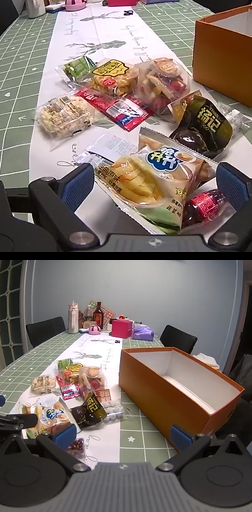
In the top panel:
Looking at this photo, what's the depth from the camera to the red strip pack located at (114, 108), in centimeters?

37.6

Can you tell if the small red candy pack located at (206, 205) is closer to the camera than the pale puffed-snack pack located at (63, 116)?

yes

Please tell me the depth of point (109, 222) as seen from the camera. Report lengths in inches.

9.6

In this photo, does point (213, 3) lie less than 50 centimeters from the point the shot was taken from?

no

